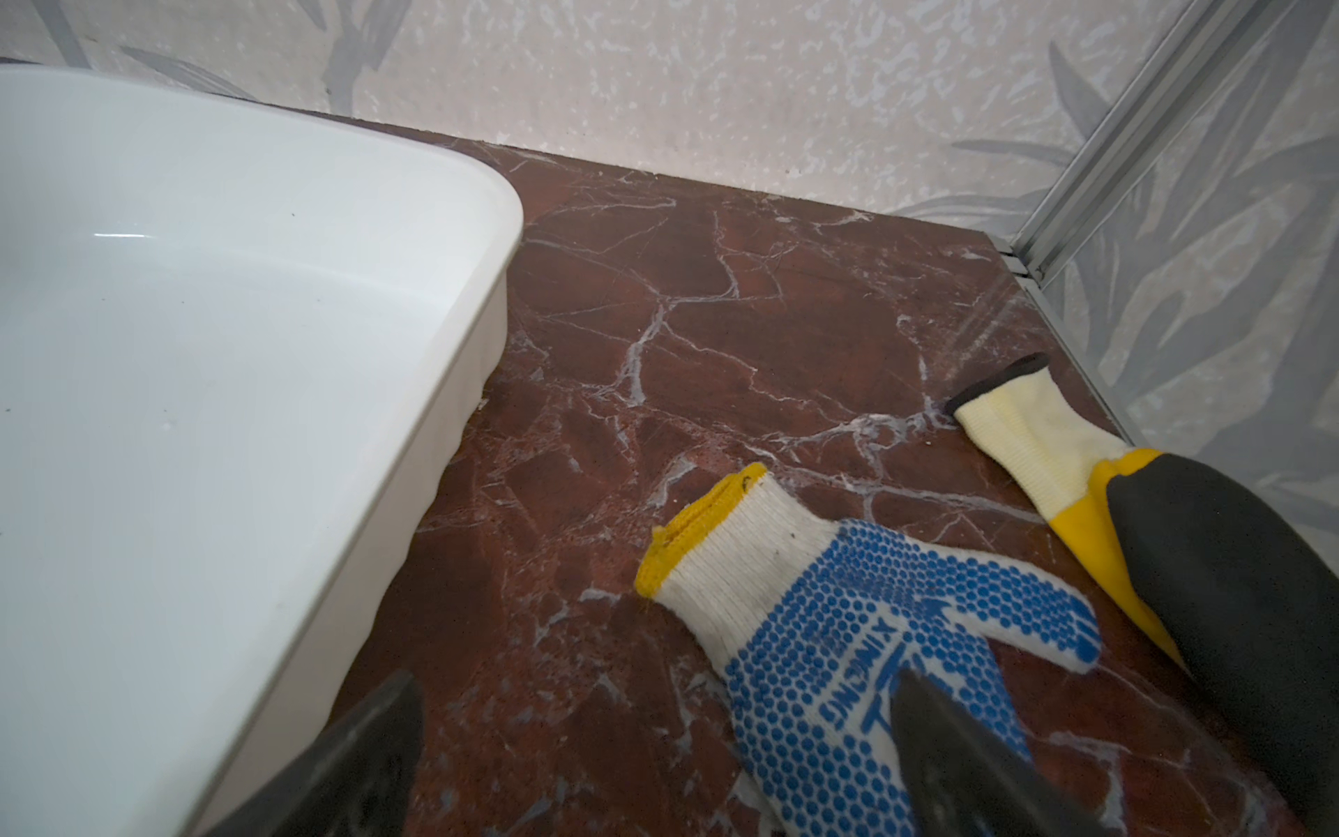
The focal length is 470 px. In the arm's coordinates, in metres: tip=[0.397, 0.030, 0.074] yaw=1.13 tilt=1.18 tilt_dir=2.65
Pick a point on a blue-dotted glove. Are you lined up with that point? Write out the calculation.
Blue-dotted glove: at (811, 602)
Spot straight below the gripper: (630, 749)
Error right in the picture ≈ 0.062 m
Error up in the picture ≈ 0.042 m
Picture right, in the arm's axes = (cos(yaw), sin(yaw)) = (cos(1.13), sin(1.13)) = (0.427, 0.904)
Picture up, in the arm's axes = (-sin(yaw), cos(yaw)) = (-0.904, 0.427)
Move = error right × picture right + error up × picture up = 0.062 × (0.427, 0.904) + 0.042 × (-0.904, 0.427) = (-0.011, 0.074) m
Goal = tip + move = (0.397, 0.030) + (-0.011, 0.074) = (0.386, 0.104) m
Length of the move = √((-0.011)² + 0.074²) = 0.075 m
Lined up (within 0.02 m)? 0.075 ≥ 0.02, so no
